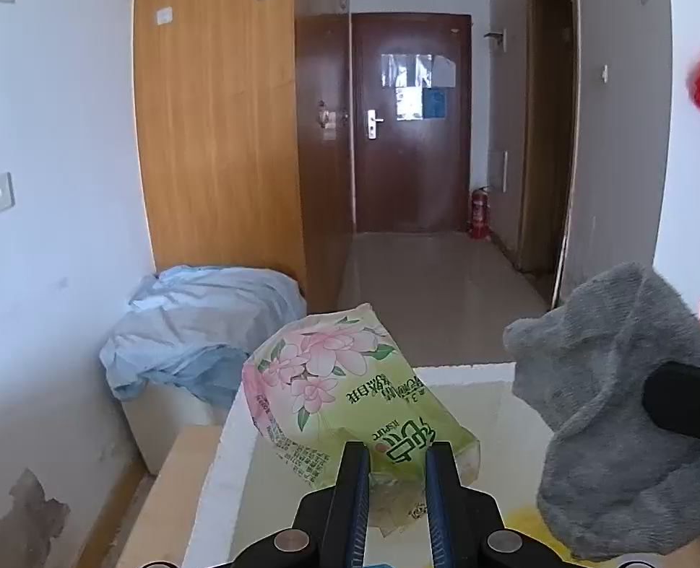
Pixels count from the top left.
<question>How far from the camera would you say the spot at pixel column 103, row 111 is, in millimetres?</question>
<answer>1195 mm</answer>
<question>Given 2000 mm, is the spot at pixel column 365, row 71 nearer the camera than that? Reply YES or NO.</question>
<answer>NO</answer>
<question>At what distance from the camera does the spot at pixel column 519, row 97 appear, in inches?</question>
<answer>109.2 in</answer>
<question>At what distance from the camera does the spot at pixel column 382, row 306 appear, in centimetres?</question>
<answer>258.3 cm</answer>
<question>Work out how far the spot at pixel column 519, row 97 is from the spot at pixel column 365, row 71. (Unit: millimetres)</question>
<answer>1429 mm</answer>
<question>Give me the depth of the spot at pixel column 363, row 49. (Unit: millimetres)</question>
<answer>3518 mm</answer>
